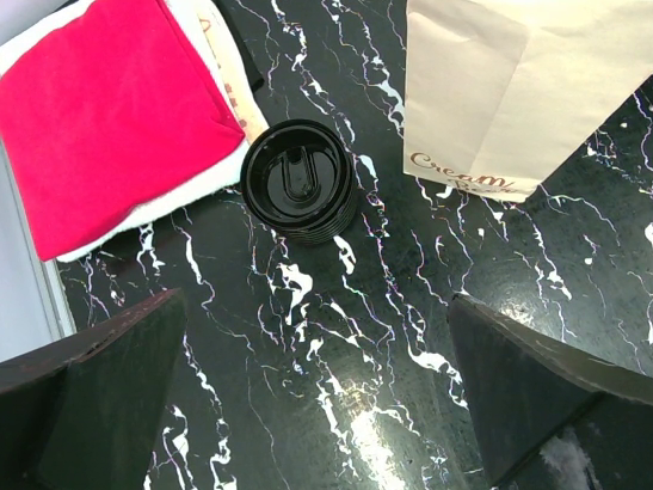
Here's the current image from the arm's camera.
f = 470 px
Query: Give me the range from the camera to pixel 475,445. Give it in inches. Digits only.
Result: 15.2
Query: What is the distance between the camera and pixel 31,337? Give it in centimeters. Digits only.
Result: 50.4
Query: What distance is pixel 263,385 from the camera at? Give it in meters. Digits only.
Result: 0.430
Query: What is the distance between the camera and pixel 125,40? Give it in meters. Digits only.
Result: 0.460
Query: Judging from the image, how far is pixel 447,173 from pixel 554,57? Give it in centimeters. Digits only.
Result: 19.1
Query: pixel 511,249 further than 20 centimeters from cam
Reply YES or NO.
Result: YES
